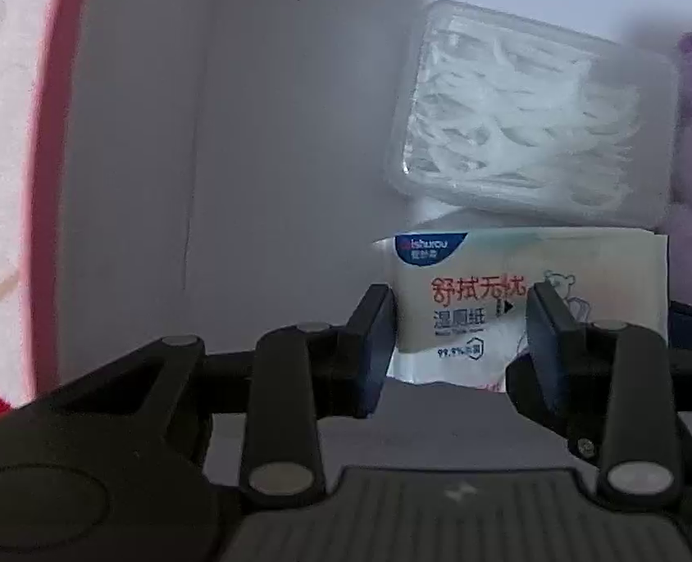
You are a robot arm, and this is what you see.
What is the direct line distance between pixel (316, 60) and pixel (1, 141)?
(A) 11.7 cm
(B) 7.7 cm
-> A
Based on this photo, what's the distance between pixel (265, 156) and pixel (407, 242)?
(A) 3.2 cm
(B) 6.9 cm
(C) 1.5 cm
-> B
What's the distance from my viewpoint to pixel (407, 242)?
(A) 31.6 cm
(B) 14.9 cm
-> B
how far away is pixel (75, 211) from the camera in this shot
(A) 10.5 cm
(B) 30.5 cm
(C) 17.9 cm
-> A
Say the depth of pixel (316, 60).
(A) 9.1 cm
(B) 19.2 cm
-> B
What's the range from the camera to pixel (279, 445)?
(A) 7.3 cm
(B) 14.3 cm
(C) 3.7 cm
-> A
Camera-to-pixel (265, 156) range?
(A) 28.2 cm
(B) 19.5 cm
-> B
